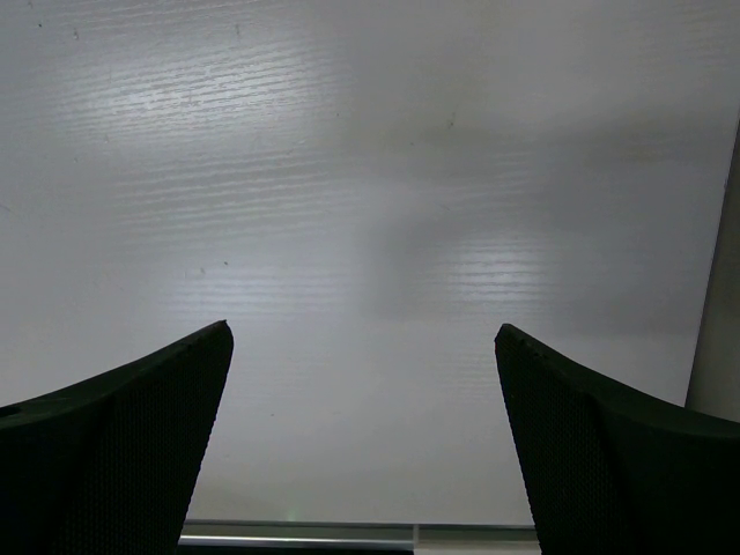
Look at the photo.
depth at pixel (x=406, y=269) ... 235 millimetres
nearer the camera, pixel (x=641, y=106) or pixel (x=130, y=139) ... pixel (x=641, y=106)
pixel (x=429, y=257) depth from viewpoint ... 231 millimetres
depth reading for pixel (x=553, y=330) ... 240 millimetres
